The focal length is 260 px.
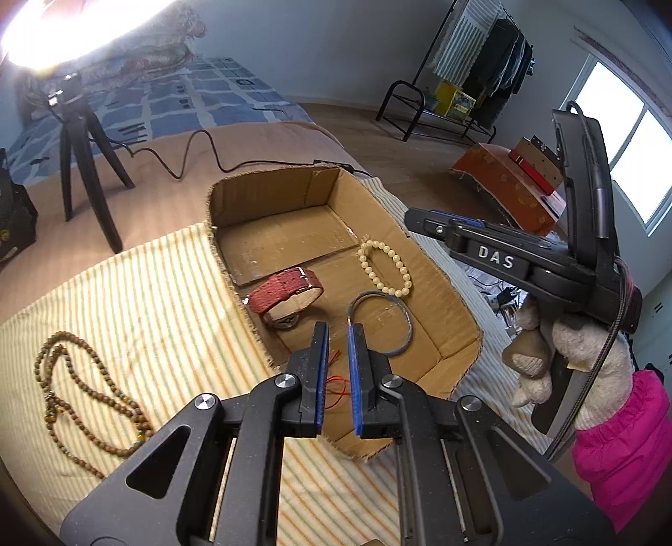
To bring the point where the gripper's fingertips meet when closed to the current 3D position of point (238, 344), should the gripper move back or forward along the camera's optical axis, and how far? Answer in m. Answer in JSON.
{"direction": "forward", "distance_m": 0.072}

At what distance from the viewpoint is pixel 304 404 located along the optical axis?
7.0cm

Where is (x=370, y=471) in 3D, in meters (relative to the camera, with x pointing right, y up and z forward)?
(0.029, -0.175, 0.167)

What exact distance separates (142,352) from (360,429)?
0.663ft

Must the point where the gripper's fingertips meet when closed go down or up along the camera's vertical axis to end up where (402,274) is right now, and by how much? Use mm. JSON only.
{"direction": "up", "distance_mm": 26}

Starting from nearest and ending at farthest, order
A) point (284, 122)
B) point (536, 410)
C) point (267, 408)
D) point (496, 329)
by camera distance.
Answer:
point (267, 408) → point (536, 410) → point (496, 329) → point (284, 122)

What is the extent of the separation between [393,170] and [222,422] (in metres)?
1.34

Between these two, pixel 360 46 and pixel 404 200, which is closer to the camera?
pixel 404 200

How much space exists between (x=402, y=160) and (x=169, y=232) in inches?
54.70

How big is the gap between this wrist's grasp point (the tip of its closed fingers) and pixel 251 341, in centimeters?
11.2

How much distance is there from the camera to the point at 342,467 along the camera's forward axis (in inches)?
6.47

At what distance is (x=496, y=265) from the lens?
113 mm

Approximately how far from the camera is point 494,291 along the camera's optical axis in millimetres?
890

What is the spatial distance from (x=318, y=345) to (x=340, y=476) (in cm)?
15.2

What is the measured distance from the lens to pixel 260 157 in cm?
38.4

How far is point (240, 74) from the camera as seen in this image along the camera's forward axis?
76.1cm

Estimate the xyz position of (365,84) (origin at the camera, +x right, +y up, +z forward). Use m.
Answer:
(0.224, 1.402, 1.648)

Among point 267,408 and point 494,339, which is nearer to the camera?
point 267,408

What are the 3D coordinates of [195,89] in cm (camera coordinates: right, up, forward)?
(-43.1, 53.5, 56.5)

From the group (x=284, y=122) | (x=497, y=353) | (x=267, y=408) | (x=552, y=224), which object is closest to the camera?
(x=267, y=408)

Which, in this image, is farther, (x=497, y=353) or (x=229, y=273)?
(x=497, y=353)

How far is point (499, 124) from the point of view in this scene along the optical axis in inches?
86.32

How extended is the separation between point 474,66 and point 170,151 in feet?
7.40

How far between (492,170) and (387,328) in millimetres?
1470

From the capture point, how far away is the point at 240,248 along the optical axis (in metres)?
0.26

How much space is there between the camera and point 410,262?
26.7 centimetres

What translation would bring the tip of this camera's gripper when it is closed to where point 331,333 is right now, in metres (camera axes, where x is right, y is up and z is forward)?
(-0.004, -0.028, 0.104)
